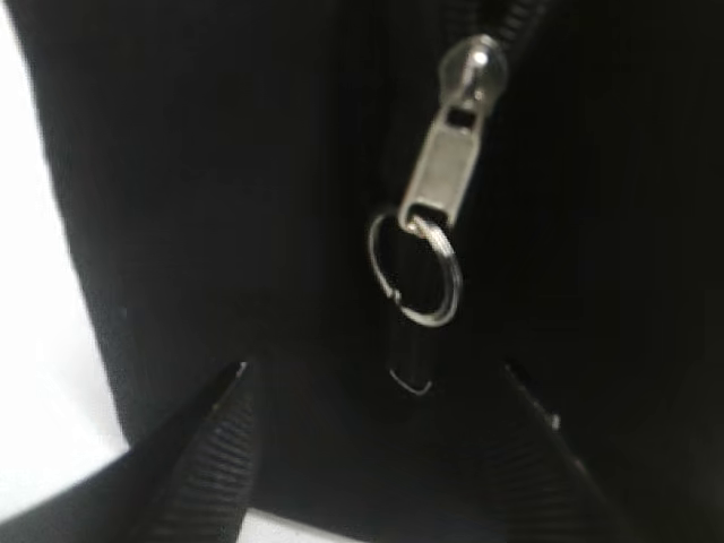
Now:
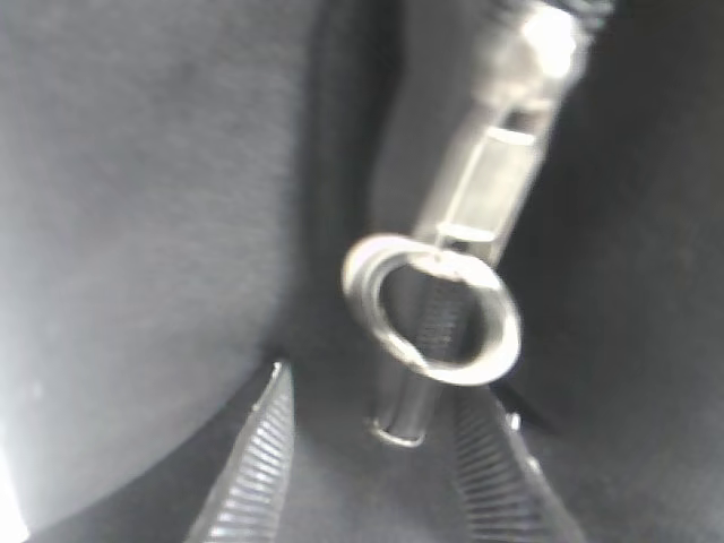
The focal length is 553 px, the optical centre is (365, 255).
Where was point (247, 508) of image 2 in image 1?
on the gripper
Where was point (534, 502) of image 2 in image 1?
on the gripper
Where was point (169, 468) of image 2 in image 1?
on the gripper
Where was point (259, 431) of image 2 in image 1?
on the gripper
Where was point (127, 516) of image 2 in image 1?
on the gripper
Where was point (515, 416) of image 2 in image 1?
on the gripper
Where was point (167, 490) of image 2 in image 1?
on the gripper
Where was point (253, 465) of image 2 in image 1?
on the gripper
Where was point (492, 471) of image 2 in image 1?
on the gripper
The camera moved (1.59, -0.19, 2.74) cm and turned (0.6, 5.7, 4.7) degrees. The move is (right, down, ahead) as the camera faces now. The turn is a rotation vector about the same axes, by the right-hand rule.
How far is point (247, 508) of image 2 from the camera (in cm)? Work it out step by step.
Same point in image 1: it moves with the camera, so can't triangulate
Depth by eye: about 8.5 cm
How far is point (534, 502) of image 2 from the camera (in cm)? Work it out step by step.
Same point in image 1: it moves with the camera, so can't triangulate
Depth by eye: about 7.1 cm
